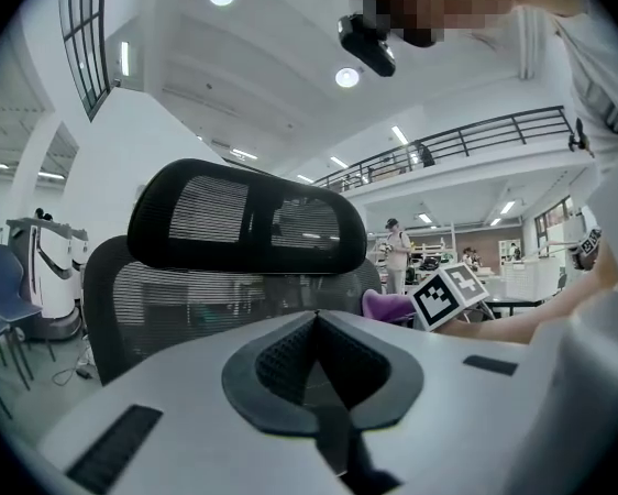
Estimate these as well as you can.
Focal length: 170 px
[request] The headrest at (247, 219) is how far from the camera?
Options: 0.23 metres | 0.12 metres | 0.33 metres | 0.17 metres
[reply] 0.23 metres
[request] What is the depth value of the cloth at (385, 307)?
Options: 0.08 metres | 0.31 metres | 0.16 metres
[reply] 0.31 metres
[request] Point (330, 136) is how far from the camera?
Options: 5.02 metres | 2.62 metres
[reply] 5.02 metres
